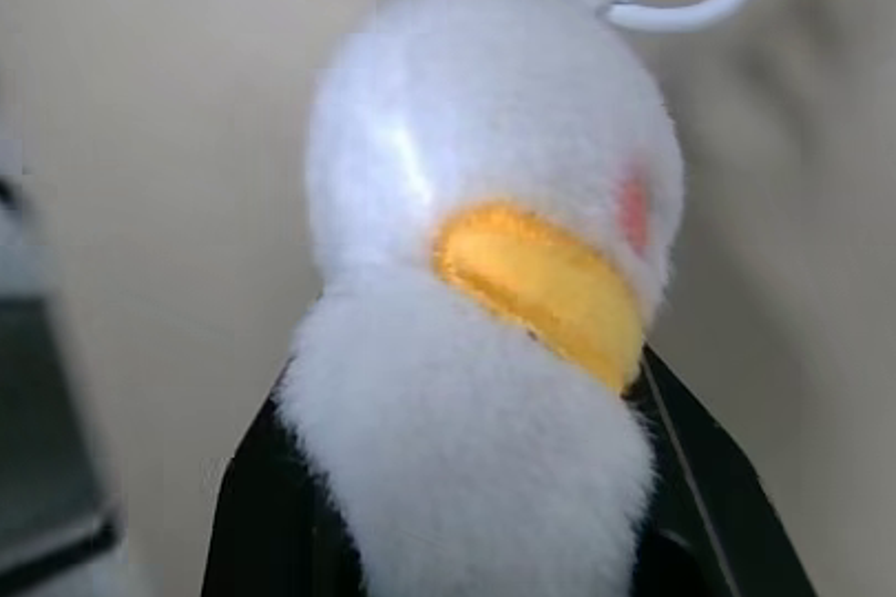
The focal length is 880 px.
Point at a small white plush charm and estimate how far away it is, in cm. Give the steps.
Location: (496, 155)
Edges: (306, 320), (638, 359)
Size in the image = √((638 − 306)² + (359 − 320)²) = 334 px
Real size ≈ 2.6 cm
Depth = focal length × real size / size in the image = 880 × 2.6 / 334 = 6.9 cm
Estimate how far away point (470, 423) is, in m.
0.061
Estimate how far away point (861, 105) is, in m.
0.122
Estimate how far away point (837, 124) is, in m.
0.122
